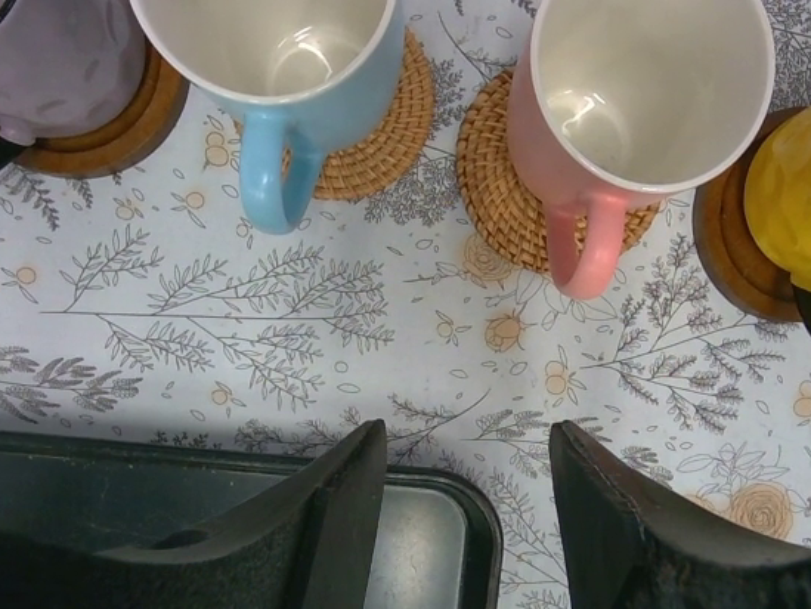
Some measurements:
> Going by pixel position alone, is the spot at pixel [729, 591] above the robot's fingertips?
No
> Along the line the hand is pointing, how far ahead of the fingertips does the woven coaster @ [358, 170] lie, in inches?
About 6.6 in
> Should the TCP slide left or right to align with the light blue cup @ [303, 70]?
Left
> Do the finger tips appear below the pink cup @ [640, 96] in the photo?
Yes
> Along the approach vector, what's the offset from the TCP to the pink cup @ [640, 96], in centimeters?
About 17.2 cm
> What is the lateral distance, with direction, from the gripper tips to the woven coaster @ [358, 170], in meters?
Left: 0.054 m
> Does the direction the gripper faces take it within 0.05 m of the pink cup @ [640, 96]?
No
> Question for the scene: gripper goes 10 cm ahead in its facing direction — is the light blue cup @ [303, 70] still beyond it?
Yes
